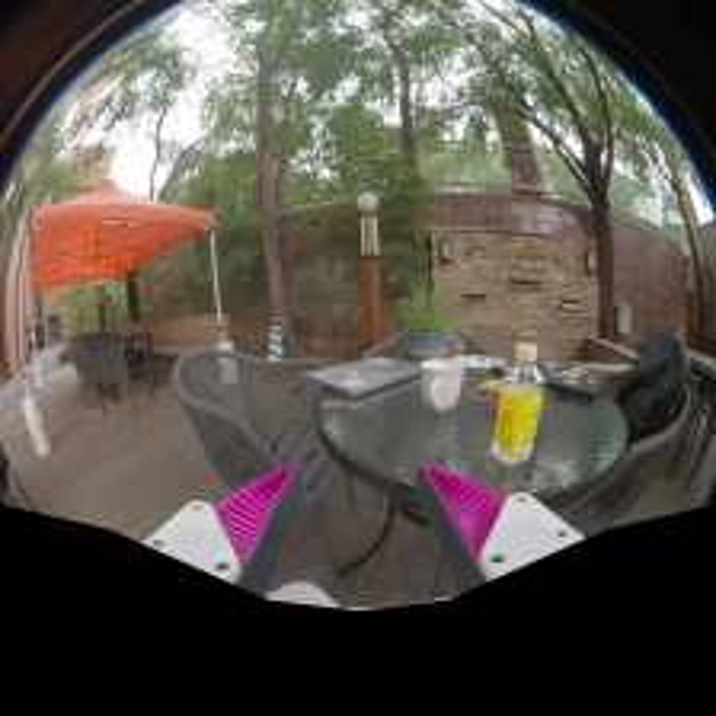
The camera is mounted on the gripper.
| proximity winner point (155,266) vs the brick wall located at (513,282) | brick wall located at (513,282) |
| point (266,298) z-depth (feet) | 12 |
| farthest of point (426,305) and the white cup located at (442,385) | point (426,305) |
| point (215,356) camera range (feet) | 3 |
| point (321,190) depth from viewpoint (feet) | 10 |
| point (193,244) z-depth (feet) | 11 |
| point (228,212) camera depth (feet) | 11 |
